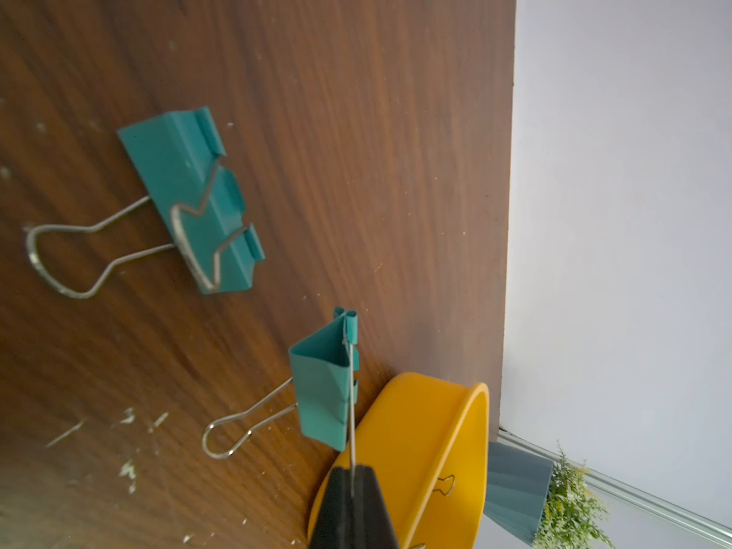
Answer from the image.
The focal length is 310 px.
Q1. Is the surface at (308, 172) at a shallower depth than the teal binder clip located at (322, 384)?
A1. no

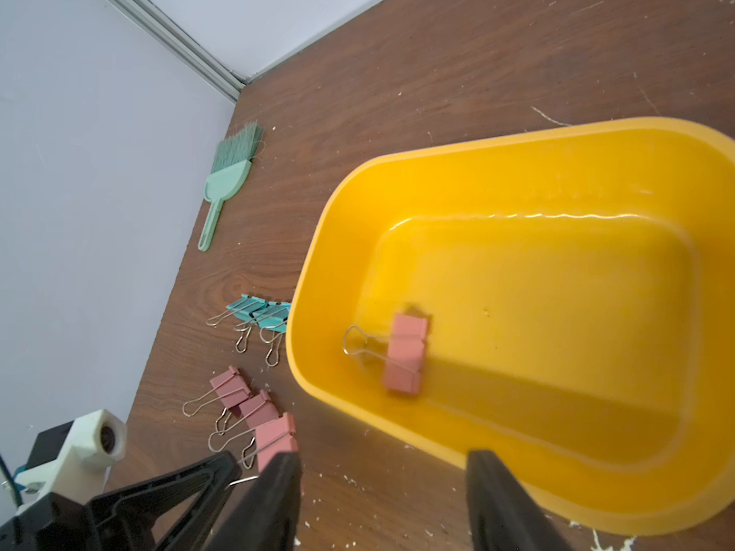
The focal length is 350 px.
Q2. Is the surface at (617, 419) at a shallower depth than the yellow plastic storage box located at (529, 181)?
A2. yes

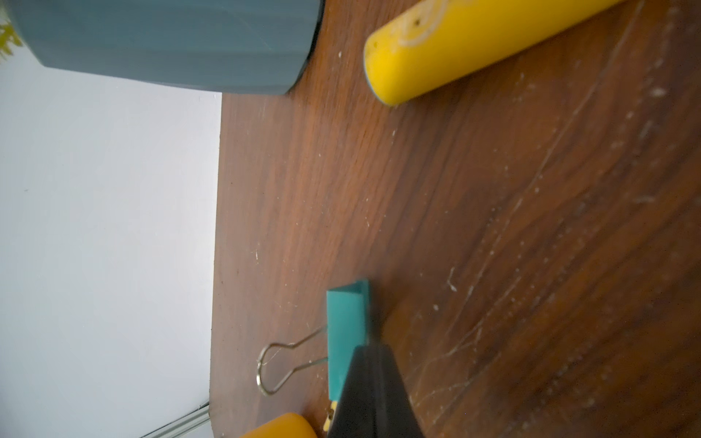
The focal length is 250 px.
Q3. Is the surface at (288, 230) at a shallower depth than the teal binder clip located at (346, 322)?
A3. no

